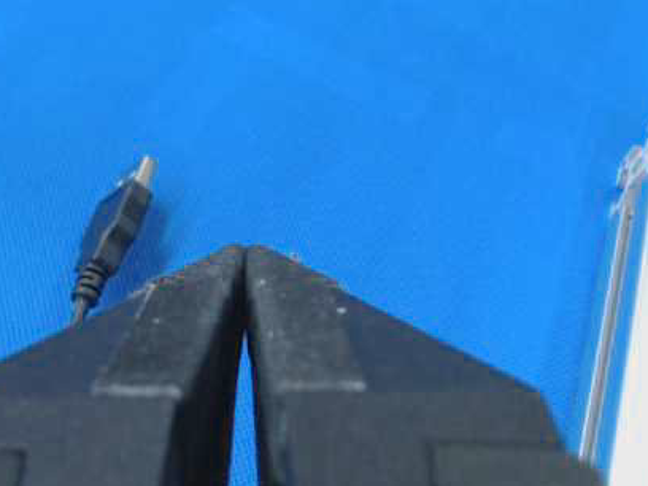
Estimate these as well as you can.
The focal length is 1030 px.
depth check: point 16,218 beyond point 277,351? True or false?

True.

Which of the two, point 358,78 or point 381,469, is further from the camera?

Between point 358,78 and point 381,469, the object deeper in the scene is point 358,78.

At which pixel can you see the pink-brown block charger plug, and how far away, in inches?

I can't find the pink-brown block charger plug in this picture.

Find the plug. Give the pixel, then the depth in inches.

119,223, 9.9 inches

